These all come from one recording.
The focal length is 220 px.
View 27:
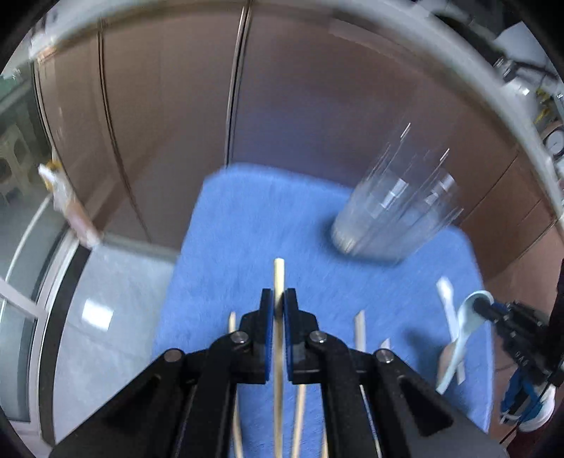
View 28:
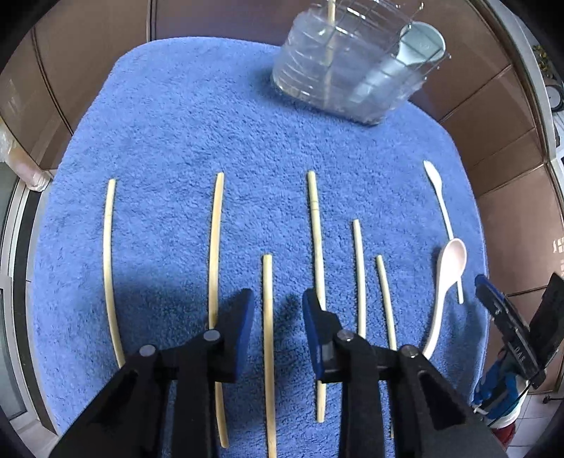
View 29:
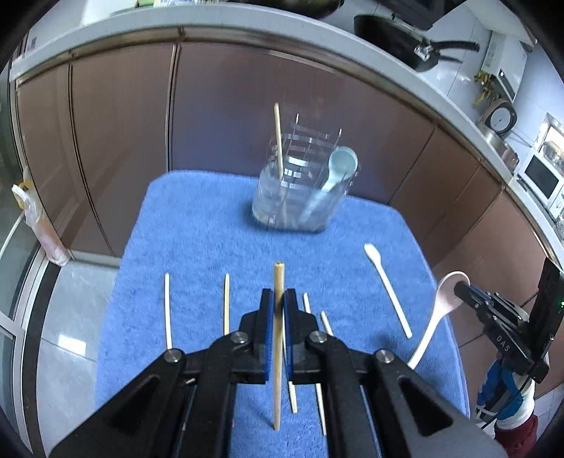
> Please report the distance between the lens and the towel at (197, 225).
Approx. 0.319 m
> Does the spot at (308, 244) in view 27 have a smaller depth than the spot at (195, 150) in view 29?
Yep
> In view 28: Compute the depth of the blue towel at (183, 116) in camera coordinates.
Approx. 0.144 m
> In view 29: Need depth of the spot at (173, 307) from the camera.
Approx. 0.228 m
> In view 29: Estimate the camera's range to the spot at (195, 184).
Approx. 0.380 m
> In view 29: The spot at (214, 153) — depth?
Approx. 0.392 m
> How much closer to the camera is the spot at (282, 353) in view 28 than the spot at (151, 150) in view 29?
0.235 m
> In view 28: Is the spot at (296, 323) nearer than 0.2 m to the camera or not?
Yep
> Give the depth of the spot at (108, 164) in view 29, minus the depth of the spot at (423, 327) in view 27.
0.113 m
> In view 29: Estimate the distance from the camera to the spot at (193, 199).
Approx. 0.353 m
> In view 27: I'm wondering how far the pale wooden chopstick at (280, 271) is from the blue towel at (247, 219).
Approx. 0.179 m
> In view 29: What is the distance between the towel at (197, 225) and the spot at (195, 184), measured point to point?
Approx. 0.107 m
